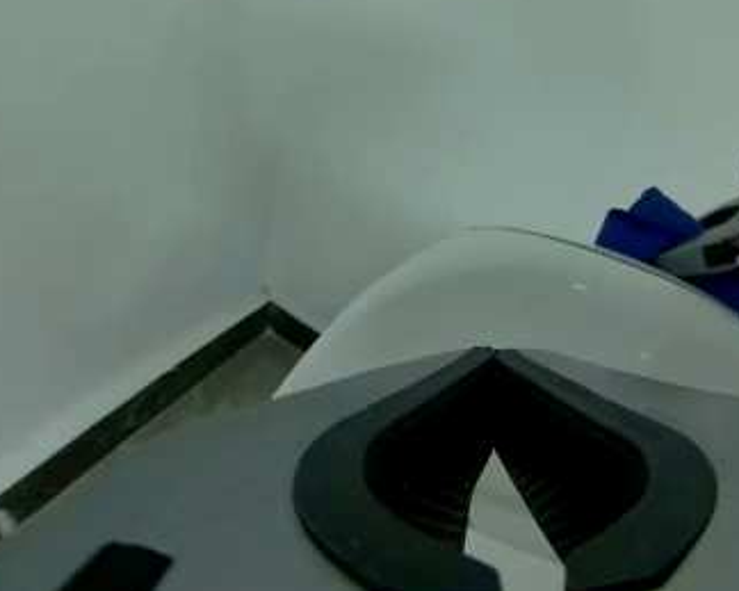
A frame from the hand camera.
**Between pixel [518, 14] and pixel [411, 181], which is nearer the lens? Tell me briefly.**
Pixel [518, 14] is nearer the lens.

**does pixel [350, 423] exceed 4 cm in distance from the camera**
Yes

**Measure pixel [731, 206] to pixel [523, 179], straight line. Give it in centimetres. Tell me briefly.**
Straight line: 30 cm.

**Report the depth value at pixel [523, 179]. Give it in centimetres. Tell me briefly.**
Depth: 45 cm.

